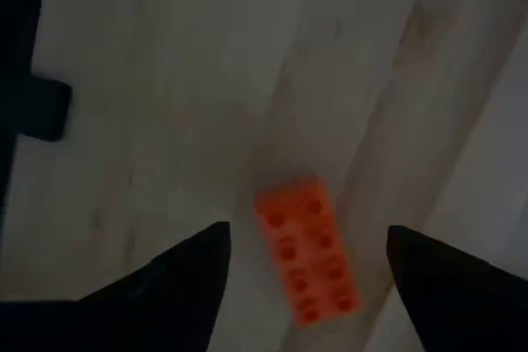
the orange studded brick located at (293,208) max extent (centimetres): 6.8
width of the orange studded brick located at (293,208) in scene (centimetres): 3.2
